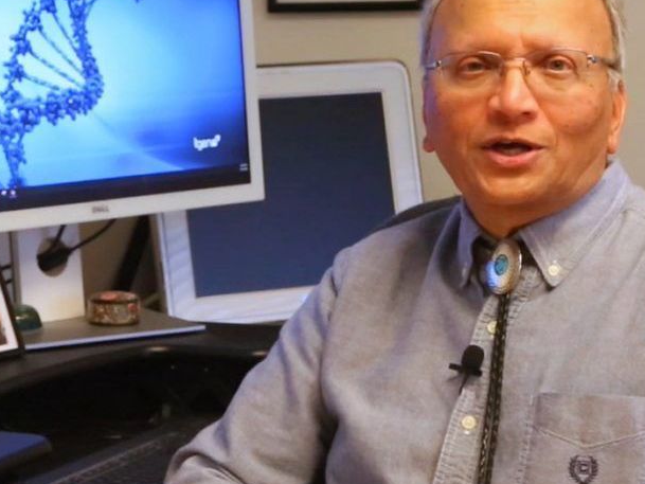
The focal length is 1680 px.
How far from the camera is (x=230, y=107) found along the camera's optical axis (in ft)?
8.47

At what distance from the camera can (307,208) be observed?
285 cm

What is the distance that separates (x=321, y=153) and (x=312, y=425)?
125 centimetres

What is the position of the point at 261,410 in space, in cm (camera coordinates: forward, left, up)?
(167, 6, -17)

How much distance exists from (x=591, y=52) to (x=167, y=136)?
3.37ft

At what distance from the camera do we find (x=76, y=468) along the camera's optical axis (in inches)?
76.8

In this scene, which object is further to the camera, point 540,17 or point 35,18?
point 35,18

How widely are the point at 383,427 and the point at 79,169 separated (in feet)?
2.97

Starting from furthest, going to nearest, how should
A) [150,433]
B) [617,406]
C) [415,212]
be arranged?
[150,433], [415,212], [617,406]

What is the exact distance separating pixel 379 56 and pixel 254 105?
25.2 inches

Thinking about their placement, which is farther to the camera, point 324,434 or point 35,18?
point 35,18

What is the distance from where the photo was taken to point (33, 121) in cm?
229

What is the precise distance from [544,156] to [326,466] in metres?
0.37

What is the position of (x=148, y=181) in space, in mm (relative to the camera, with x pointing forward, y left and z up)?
(2456, 255, 89)

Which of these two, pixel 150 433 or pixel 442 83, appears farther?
pixel 150 433

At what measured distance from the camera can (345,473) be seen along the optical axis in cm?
162

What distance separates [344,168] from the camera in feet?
9.45

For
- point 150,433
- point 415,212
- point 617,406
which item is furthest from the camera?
point 150,433

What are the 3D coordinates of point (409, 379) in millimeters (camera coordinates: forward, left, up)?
(1609, -83, -132)

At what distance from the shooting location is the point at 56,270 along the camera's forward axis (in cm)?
250

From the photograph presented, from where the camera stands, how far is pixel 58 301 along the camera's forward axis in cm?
250

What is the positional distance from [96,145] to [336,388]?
86 centimetres

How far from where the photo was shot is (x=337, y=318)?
1.69m
